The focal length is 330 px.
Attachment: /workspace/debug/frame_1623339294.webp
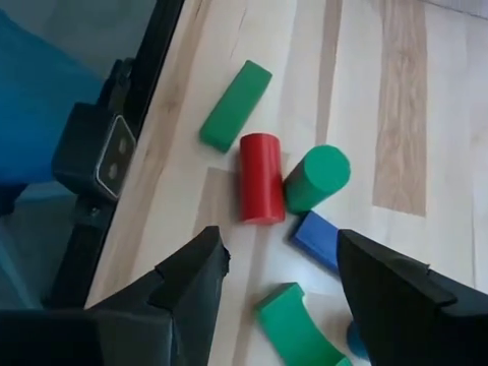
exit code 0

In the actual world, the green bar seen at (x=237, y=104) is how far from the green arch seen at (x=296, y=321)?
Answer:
15.6 centimetres
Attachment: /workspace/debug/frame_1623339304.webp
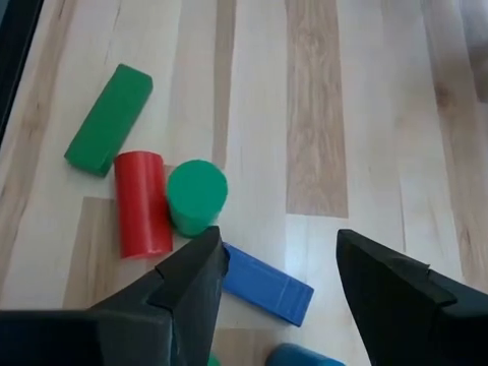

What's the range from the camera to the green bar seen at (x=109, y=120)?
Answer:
21.1 centimetres
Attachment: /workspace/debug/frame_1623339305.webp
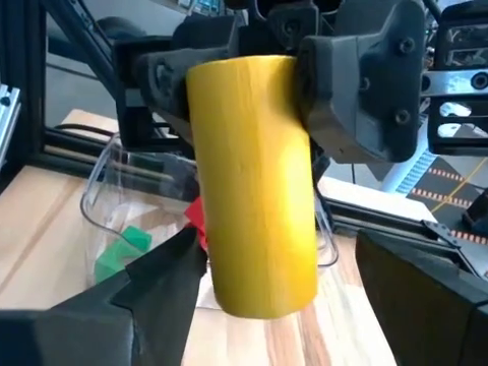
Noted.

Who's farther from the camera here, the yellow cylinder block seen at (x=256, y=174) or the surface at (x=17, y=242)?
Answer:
The surface at (x=17, y=242)
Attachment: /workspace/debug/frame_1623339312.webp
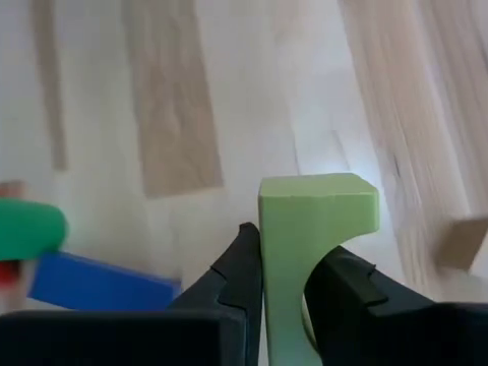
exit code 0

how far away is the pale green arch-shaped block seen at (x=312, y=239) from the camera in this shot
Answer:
7.9 centimetres
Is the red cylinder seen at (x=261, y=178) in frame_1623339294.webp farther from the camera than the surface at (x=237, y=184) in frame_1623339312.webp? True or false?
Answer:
True
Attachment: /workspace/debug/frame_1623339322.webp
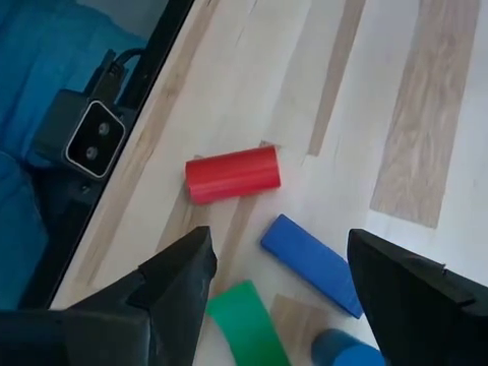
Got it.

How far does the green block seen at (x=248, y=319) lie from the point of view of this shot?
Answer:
20.1 centimetres
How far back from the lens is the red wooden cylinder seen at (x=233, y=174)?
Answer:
21.3 centimetres
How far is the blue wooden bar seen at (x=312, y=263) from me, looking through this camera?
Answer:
20.4 centimetres
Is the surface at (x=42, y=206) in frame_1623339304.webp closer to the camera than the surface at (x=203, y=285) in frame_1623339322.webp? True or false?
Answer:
False
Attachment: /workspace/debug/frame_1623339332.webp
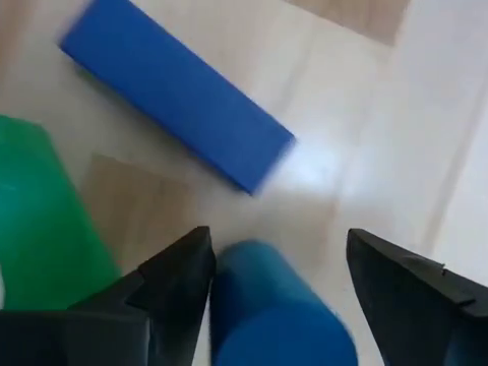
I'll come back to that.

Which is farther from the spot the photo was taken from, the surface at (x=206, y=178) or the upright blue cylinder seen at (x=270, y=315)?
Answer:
The surface at (x=206, y=178)
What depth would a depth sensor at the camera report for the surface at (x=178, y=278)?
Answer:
7.2 centimetres
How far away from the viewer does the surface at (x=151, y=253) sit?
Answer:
11.8 centimetres
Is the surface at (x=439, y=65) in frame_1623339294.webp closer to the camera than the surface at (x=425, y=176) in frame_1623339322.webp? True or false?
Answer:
False
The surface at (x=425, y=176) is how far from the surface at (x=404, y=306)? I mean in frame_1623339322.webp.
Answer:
18.3 centimetres
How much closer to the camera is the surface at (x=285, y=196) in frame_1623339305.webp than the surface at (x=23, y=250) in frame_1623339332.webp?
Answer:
2.2 centimetres
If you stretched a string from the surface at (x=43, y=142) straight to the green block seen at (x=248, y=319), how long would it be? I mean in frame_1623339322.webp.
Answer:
16.3 centimetres
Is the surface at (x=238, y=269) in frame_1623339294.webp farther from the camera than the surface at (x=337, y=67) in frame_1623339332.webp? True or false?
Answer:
True
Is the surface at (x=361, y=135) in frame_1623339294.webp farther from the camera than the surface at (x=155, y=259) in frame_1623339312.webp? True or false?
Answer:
True
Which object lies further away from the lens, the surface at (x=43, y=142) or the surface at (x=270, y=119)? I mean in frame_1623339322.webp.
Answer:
The surface at (x=270, y=119)
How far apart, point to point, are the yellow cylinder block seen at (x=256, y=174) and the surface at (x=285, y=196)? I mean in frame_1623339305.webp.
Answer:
0.9 centimetres
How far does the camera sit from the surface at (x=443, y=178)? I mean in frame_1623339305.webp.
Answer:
301.8 centimetres
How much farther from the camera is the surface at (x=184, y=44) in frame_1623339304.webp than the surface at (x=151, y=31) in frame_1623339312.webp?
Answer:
4.9 centimetres
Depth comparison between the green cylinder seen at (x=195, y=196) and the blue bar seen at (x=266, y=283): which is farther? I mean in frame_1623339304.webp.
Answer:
The blue bar
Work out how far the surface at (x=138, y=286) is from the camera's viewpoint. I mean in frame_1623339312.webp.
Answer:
17.0 centimetres
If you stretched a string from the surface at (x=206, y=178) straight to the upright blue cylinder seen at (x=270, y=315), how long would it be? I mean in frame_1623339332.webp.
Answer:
6.5 centimetres
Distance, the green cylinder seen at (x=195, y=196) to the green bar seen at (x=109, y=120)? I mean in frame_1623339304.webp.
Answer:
9.3 centimetres
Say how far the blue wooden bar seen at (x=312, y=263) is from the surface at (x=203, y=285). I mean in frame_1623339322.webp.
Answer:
12.3 centimetres
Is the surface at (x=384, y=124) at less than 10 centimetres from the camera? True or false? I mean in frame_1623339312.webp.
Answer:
False
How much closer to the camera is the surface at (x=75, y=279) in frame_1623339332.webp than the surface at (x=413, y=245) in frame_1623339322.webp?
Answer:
11.7 centimetres
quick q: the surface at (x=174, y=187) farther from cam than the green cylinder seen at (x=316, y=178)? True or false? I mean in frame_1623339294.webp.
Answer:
True
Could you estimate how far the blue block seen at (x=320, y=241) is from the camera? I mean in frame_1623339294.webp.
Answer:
22.5 centimetres
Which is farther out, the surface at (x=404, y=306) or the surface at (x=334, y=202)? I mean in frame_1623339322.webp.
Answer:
The surface at (x=334, y=202)
